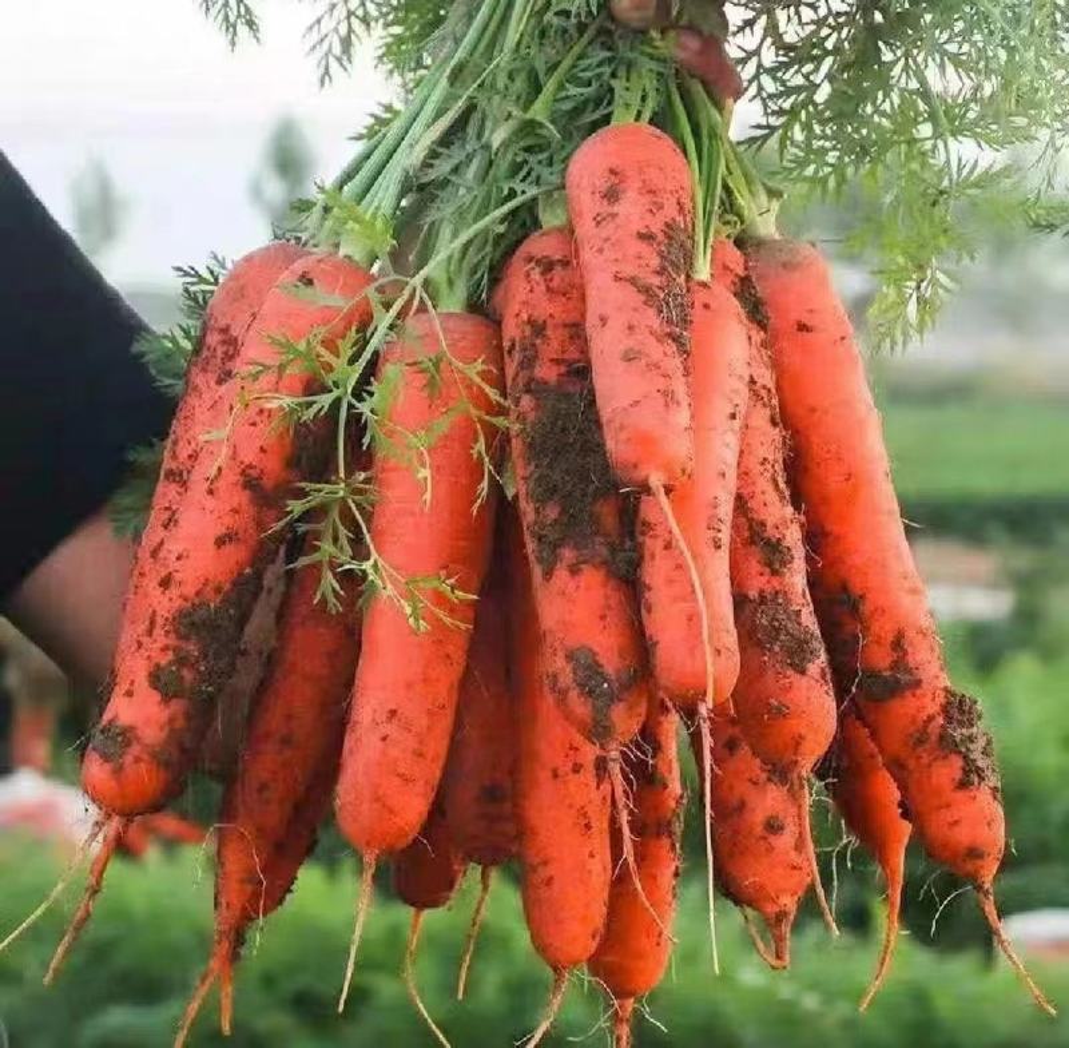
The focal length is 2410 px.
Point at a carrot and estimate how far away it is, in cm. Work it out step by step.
Position in the image: (877, 578)
Edge pixels: (770, 241), (1042, 1005)
Apparent span = sqrt((1042 - 770)^2 + (1005 - 241)^2) = 811 px
True span ≈ 24.0 cm
Distance from the camera = focal length * true span / apparent span = 2410 * 24.0 / 811 = 71.3 cm
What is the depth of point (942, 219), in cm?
75.2
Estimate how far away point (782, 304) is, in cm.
71.3
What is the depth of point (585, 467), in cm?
65.9
